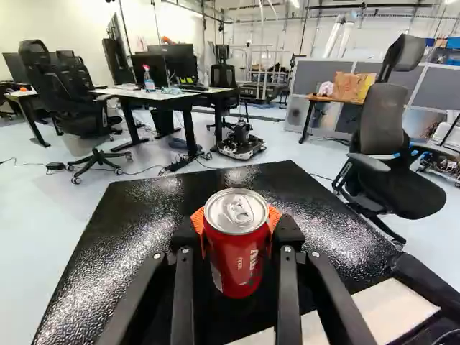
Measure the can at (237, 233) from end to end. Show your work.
Real span: about 11.2 cm
Endpoints: (233, 188), (243, 296)
Span in pixels = sqrt((243 - 233)^2 + (296 - 188)^2) = 108 px
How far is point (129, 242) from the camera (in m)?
0.25
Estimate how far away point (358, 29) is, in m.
5.61
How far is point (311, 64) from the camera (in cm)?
266.2
